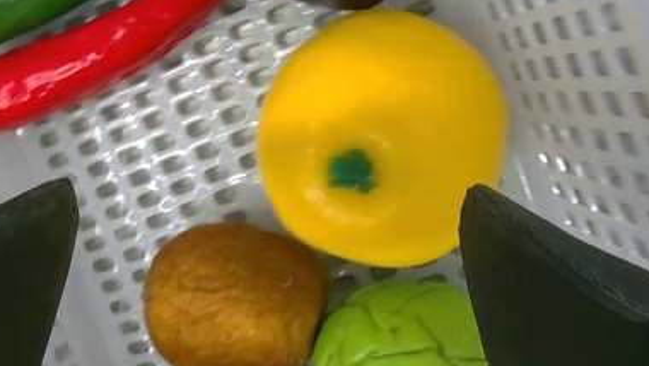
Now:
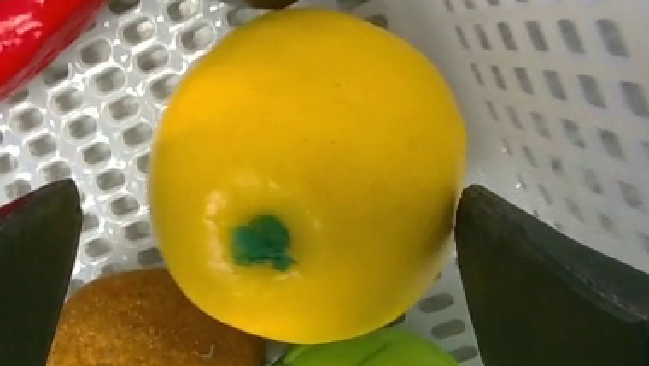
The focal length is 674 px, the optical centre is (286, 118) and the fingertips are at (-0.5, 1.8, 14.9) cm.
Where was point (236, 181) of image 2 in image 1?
[333, 123]
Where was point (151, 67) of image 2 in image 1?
[248, 61]
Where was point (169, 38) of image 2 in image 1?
[266, 36]
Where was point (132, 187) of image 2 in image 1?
[225, 157]
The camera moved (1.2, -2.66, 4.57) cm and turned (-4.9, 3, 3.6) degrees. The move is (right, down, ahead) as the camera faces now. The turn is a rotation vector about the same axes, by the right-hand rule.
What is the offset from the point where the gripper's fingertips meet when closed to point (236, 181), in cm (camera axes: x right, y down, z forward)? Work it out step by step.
Match in image 1: (333, 123)
Lens distortion: small
With the camera's turn undone = (333, 123) rotated by (4.9, -3, -3.6) degrees = (296, 63)
Parallax in y = 63 - 181 = -118 px
Pixels from centre = 63 - 118 = -55 px
Depth = (focal length * move down - pixels from centre * move ahead) / parallax = (674 * (-2.66) - (-55) * 4.57) / (-118) = (-1792.84 - (-251.35)) / (-118) = -1541.49 / (-118) = 13.1 cm
Right of the camera = (x - centre x) * depth / focal length = (236 - 286) * 13.1 / 674 = -1.0 cm
Down from the camera = (y - centre y) * depth / focal length = (181 - 118) * 13.1 / 674 = 1.2 cm
Offset = (right, down, depth) - fingertips = (-1.0, 1.2, 13.1) - (-0.5, 1.8, 14.9) = (-0.5, -0.6, -1.8) cm
Between the fingers? maybe
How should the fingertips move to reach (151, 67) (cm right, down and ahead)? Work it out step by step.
Match in image 1: (248, 61)
Lens distortion: small
With the camera's turn undone = (248, 61) rotated by (4.9, -3, -3.6) degrees = (206, 6)
Parallax in y = 6 - 67 = -61 px
Pixels from centre = 6 - 118 = -112 px
Depth = (focal length * move down - pixels from centre * move ahead) / parallax = (674 * (-2.66) - (-112) * 4.57) / (-61) = (-1792.84 - (-511.84)) / (-61) = -1281 / (-61) = 21.0 cm
Right of the camera = (x - centre x) * depth / focal length = (151 - 286) * 21.0 / 674 = -4.2 cm
Down from the camera = (y - centre y) * depth / focal length = (67 - 118) * 21.0 / 674 = -1.6 cm
Offset = (right, down, depth) - fingertips = (-4.2, -1.6, 21.0) - (-0.5, 1.8, 14.9) = (-3.7, -3.4, 6.1) cm
Between the fingers? no
